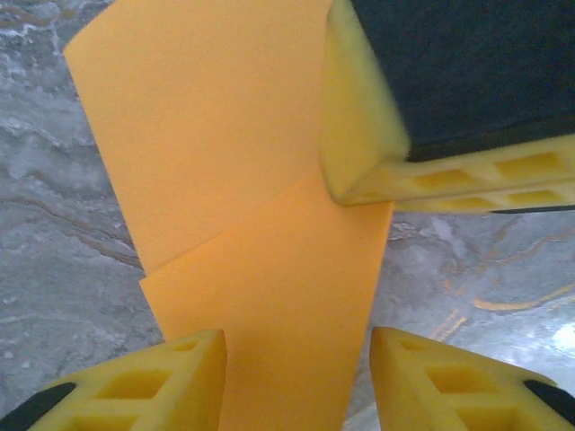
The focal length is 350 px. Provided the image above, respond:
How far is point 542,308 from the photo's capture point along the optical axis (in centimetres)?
12.1

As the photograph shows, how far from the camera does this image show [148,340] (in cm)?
11.7

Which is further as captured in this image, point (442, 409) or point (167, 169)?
point (167, 169)

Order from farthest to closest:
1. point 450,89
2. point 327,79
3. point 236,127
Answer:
point 236,127, point 327,79, point 450,89

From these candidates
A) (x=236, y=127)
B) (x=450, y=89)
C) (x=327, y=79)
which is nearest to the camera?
(x=450, y=89)

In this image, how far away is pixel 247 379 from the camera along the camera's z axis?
0.101 metres

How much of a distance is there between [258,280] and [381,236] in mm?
37

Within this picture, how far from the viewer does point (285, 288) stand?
3.82 inches

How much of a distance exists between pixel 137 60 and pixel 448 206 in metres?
0.119

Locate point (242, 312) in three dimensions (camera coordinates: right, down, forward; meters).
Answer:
(-0.014, 0.028, 0.102)

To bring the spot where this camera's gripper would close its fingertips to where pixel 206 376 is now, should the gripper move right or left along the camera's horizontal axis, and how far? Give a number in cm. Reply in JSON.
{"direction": "left", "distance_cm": 2.0}

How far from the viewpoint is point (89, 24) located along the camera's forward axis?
0.137 m

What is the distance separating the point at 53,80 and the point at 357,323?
5.56 inches

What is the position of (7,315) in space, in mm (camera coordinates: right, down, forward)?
(-96, 34, 118)

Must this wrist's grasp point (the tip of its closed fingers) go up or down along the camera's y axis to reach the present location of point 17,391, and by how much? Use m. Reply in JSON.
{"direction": "down", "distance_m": 0.022}

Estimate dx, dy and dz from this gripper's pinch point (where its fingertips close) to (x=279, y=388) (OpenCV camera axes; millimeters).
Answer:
(-5, 13, 5)

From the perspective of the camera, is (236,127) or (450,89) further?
(236,127)

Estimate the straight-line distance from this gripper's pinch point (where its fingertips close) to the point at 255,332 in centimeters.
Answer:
1.4

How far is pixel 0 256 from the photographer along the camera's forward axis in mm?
122

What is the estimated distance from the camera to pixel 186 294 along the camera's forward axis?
0.110 metres

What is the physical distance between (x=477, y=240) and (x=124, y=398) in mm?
117

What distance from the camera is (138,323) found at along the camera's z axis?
11.8 centimetres

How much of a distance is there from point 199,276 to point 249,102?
0.060m

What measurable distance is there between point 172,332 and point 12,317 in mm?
58

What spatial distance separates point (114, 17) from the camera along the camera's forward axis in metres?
0.136

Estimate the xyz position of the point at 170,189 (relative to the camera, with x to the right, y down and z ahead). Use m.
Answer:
(-0.041, -0.009, 0.120)
